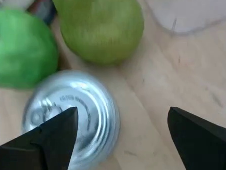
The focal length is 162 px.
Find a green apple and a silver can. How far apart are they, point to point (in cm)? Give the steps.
Green apple: pixel (11, 49), depth ≈ 13.6 cm
Silver can: pixel (91, 114), depth ≈ 13.4 cm
Difference in the image plane ≈ 8.7 cm
Depth difference = 13.6 − 13.4 = 0.2 cm
Distance = √(difference in the image plane² + depth difference²) = √(8.7² + 0.2²) = 8.7 cm
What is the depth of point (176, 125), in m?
0.093
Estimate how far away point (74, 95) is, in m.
0.140
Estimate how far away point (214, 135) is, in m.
0.065
